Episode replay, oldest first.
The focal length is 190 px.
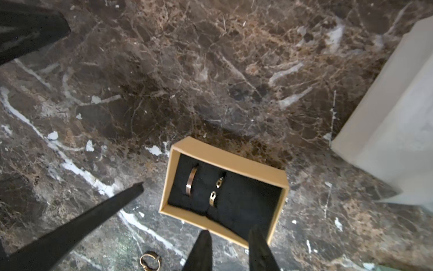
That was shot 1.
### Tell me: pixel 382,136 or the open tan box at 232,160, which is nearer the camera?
pixel 382,136

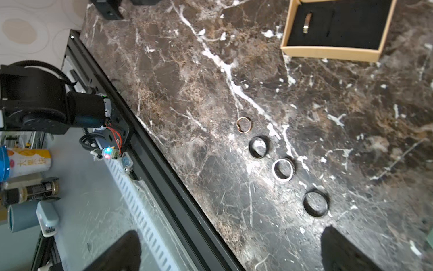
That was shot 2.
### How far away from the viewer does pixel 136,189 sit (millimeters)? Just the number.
355

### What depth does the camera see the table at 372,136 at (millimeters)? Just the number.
153

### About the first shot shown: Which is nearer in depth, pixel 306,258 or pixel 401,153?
pixel 401,153

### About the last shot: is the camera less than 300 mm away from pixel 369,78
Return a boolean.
true

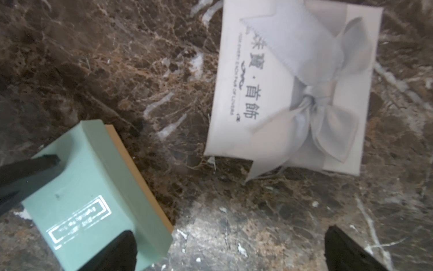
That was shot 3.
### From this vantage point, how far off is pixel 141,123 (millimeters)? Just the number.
130

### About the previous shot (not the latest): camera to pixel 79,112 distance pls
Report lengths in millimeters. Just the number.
358

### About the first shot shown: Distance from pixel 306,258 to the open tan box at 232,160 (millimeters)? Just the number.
93

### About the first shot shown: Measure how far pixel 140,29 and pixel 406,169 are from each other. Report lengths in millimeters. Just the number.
179

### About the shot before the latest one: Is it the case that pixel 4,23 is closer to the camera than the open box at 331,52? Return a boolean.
false

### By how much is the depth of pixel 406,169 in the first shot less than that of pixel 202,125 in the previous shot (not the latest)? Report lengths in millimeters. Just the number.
185

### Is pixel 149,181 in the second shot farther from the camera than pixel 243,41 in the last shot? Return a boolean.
true

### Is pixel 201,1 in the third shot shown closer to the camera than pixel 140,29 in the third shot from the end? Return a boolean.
true

